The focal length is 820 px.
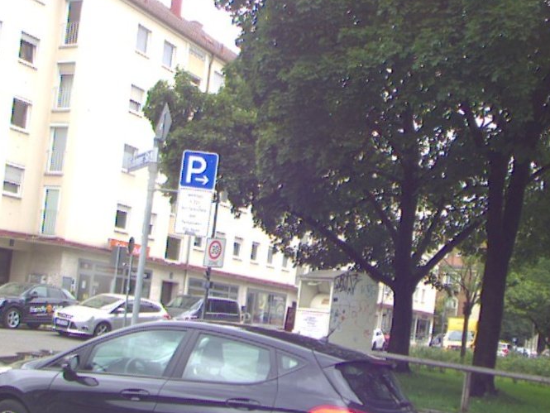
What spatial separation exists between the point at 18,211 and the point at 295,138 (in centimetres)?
2503

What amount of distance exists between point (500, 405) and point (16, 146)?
26.2 metres

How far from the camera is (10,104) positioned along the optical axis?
3498 centimetres

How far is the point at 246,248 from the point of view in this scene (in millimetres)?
49216

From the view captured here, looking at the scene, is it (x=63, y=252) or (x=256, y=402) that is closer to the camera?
(x=256, y=402)

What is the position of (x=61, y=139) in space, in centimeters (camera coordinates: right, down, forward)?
(-952, -279, 3689)

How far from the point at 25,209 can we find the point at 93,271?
3928mm

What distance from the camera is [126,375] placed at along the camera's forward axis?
6.62m

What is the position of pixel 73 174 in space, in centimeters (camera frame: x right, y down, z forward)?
(-877, -130, 3578)

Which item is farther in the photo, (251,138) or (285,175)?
(251,138)

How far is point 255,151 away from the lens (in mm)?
19303

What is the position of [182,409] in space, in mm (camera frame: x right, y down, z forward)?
(-676, 1409, 5778)

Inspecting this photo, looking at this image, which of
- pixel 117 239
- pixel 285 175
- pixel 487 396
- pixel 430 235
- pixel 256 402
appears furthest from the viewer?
pixel 117 239

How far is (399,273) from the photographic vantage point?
20849mm

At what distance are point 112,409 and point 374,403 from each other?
196 cm

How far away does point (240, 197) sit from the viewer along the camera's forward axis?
20884mm

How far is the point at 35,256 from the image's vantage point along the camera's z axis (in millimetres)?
36105

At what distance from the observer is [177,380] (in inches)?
235

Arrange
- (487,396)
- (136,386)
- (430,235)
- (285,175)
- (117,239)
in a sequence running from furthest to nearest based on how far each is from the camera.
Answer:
(117,239), (430,235), (285,175), (487,396), (136,386)

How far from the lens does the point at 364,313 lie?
16.0 m

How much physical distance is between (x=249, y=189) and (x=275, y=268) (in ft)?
113

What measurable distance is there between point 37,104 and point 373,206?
17243 mm

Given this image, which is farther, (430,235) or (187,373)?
(430,235)
